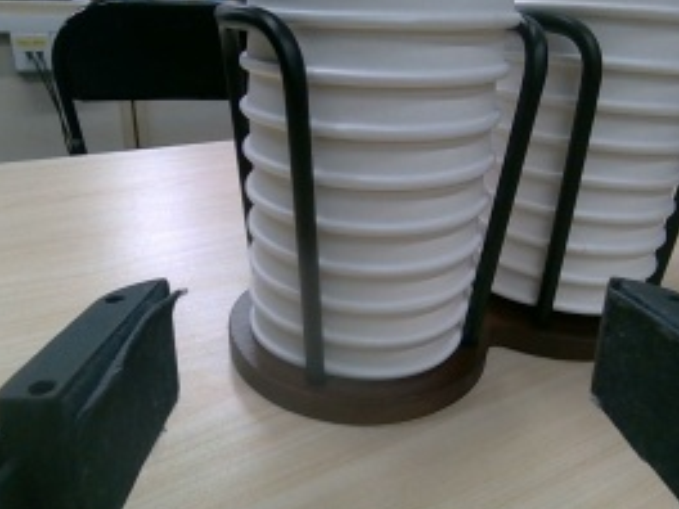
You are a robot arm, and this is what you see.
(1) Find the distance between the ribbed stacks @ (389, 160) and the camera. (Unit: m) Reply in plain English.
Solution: 0.163 metres.
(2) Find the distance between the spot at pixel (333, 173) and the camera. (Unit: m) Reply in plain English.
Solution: 0.165 metres.
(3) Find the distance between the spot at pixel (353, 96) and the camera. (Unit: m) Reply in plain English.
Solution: 0.155 metres.
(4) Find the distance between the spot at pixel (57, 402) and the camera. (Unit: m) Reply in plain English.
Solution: 0.062 metres.
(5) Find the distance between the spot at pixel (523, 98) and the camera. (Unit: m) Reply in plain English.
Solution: 0.180 metres.
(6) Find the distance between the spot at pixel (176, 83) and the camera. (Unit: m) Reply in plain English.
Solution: 1.014 metres.
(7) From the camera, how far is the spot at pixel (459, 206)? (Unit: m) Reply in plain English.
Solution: The camera is 0.181 metres from the spot at pixel (459, 206).
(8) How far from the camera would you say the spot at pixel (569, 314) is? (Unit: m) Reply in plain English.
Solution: The spot at pixel (569, 314) sits about 0.238 metres away.
